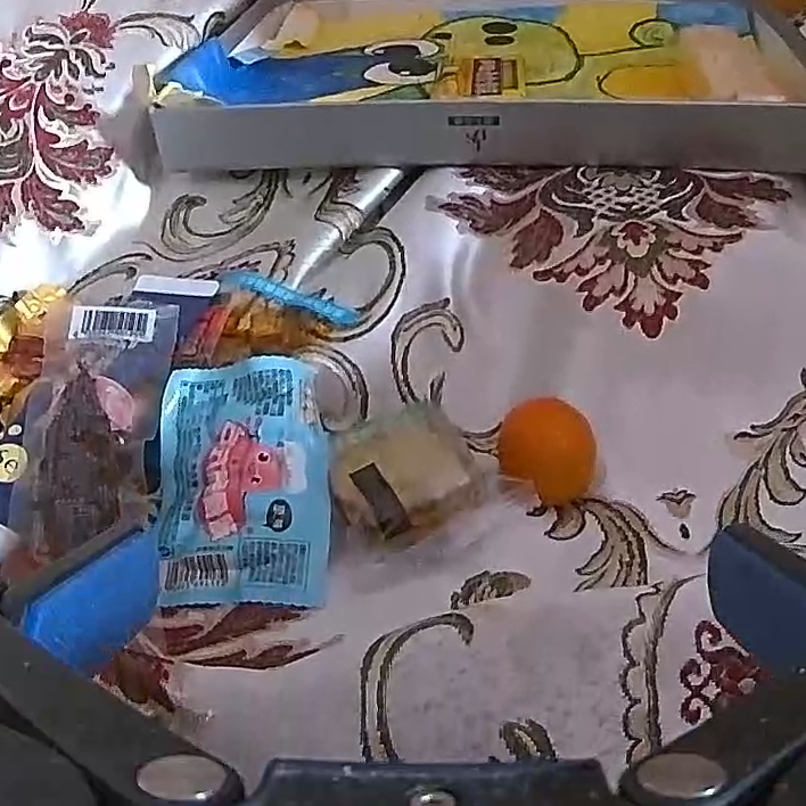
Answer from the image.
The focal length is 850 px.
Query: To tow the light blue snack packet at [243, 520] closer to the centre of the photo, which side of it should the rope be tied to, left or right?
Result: right
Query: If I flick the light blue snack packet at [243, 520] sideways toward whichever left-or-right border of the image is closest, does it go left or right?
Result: left
